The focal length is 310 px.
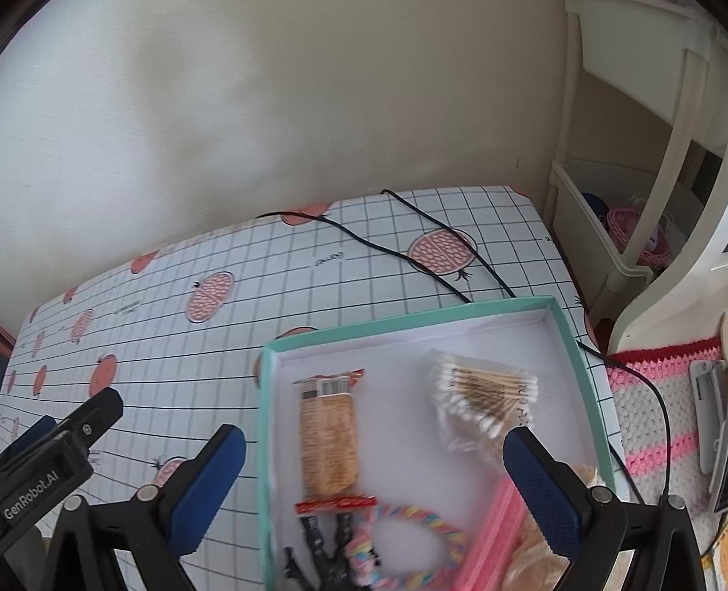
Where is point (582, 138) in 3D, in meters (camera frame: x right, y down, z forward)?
(0.293, -0.230, 0.311)

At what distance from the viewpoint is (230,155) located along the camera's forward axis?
0.394 m

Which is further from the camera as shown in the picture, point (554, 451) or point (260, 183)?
point (260, 183)

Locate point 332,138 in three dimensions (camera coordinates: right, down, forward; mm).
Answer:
(-44, -217, 387)

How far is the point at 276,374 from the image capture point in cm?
23.4

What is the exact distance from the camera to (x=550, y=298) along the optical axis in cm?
20.9

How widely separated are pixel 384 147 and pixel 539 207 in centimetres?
26.5

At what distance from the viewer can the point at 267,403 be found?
21.2cm

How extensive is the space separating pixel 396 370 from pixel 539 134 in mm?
382

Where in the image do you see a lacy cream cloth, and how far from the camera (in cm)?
(538, 561), 10.6 cm

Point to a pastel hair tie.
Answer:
(417, 541)

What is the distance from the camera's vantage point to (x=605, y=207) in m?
0.346

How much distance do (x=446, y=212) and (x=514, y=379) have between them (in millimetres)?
213

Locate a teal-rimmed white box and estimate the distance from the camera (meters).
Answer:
(400,409), 0.211 meters

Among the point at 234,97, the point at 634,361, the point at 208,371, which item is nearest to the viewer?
the point at 634,361

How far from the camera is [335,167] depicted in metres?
0.423

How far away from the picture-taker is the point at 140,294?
37.2 cm

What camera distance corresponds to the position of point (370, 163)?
0.417 metres

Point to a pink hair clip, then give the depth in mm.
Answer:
(488, 541), 128 mm

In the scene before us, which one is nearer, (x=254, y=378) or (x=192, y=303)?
(x=254, y=378)

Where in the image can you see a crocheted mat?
(655,415)

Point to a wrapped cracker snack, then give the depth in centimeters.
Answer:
(328, 437), 18.5 centimeters

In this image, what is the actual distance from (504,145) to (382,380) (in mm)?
366
